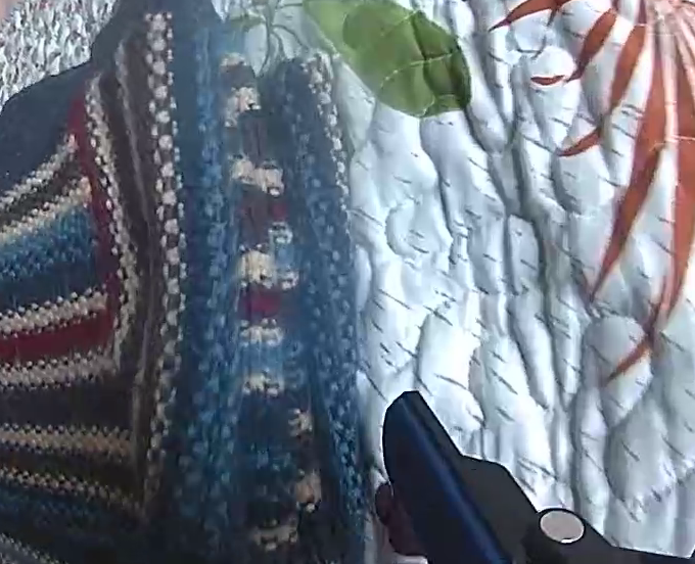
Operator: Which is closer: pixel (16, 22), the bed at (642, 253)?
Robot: bed at (642, 253)
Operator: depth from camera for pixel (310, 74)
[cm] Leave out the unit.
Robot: 18.1
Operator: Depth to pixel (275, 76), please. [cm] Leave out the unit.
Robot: 18.0
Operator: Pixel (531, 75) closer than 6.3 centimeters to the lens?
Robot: No
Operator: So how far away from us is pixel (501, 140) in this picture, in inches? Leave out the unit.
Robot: 5.9
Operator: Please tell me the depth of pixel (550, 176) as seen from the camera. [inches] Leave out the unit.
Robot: 5.6
